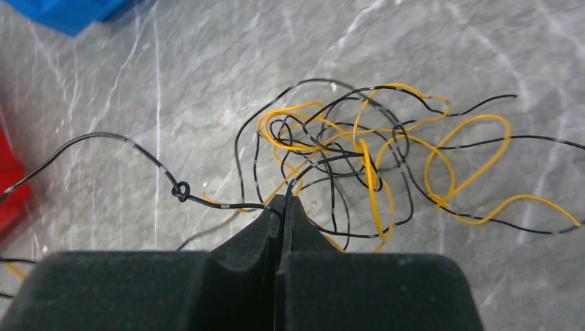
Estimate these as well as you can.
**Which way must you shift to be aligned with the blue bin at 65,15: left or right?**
left

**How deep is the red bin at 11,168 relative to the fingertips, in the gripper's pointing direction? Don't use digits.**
ten centimetres

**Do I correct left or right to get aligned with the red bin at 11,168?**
left

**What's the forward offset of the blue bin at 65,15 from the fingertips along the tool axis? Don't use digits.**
sixteen centimetres

